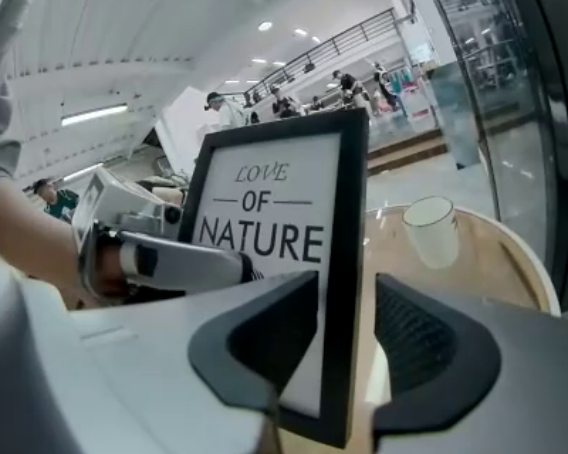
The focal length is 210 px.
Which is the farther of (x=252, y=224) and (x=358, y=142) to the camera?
(x=252, y=224)

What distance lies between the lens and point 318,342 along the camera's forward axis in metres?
0.123

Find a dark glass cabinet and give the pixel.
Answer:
[557,67]

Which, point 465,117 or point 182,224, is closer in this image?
point 182,224

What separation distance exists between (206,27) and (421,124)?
11.184 feet

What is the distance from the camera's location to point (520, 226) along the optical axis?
0.371 m

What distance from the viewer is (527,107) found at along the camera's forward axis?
0.174 m

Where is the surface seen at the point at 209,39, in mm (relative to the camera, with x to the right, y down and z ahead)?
(-1450, -2893, 2721)

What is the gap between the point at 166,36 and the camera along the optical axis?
2255 millimetres

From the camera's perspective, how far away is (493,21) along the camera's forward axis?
0.454 feet

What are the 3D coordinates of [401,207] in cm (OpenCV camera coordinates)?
(29.3, -3.8, 49.1)

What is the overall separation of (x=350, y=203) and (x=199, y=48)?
171.03 inches

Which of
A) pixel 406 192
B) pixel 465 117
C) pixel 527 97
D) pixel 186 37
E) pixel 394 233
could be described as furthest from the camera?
pixel 186 37

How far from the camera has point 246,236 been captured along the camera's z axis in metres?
0.155

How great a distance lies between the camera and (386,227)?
517 mm

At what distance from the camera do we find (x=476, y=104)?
0.375m

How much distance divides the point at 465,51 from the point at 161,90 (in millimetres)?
4988

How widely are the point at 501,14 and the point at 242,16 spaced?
141.52 inches
